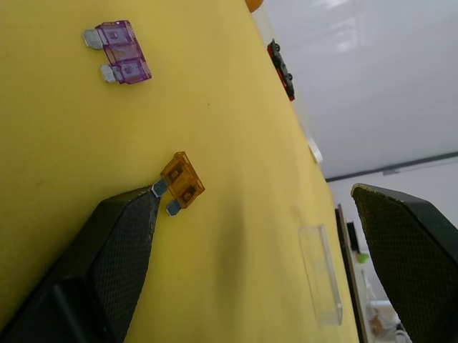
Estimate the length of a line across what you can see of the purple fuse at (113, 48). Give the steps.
Physical size: about 2.0 cm
Opposite edges: (103, 23), (129, 84)
Apparent size = sqrt((129 - 103)^2 + (84 - 23)^2) = 66 px
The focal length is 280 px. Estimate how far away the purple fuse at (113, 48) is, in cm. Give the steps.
Depth = focal length * physical size / apparent size = 280 * 2.0 / 66 = 8.5 cm
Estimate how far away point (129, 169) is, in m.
0.089
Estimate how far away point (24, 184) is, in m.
0.060
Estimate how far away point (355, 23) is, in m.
0.970
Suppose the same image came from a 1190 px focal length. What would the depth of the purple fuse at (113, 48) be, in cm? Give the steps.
Depth = focal length * physical size / apparent size = 1190 * 2.0 / 66 = 36.1 cm
